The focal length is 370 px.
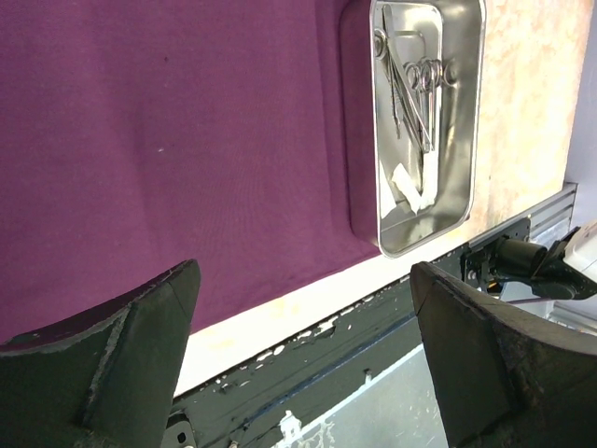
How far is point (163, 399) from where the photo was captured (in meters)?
0.113

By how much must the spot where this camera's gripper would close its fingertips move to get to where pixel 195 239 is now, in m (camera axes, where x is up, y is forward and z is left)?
(0.008, 0.127, 0.083)

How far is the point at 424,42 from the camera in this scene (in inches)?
14.70

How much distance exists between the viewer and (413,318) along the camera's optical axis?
48.3 cm

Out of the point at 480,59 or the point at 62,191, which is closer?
the point at 62,191

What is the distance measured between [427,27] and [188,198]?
298 mm

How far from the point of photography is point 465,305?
98 millimetres

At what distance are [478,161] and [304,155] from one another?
0.989 ft

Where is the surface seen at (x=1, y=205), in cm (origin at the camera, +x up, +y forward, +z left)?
(1.1, 20.2, 17.0)

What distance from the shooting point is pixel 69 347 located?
6.9 centimetres

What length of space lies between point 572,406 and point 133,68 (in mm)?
257

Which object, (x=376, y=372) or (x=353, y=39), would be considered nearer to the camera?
(x=353, y=39)

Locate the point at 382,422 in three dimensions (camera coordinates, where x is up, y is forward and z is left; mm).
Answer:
(-272, 498, -110)

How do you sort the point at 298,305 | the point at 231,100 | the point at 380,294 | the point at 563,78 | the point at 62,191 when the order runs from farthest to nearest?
the point at 563,78, the point at 380,294, the point at 298,305, the point at 231,100, the point at 62,191

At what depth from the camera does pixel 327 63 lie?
309mm

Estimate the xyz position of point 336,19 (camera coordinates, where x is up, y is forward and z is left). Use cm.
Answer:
(17.2, 30.4, -2.8)

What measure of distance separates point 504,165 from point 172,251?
495 mm

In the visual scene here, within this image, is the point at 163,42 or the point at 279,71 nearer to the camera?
the point at 163,42

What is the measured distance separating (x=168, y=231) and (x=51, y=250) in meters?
0.071

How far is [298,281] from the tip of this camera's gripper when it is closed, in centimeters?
20.1

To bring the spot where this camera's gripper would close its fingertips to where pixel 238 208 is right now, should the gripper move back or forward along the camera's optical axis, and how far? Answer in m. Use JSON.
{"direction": "forward", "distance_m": 0.143}

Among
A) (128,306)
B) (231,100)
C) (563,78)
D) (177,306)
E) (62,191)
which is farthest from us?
(563,78)

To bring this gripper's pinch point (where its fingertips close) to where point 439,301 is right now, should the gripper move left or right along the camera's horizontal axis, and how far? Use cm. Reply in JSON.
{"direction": "right", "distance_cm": 4.3}

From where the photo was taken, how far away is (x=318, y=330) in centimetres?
38.5

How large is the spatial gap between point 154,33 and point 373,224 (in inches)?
8.94

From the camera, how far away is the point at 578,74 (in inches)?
24.58

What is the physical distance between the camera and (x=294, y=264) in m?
0.340
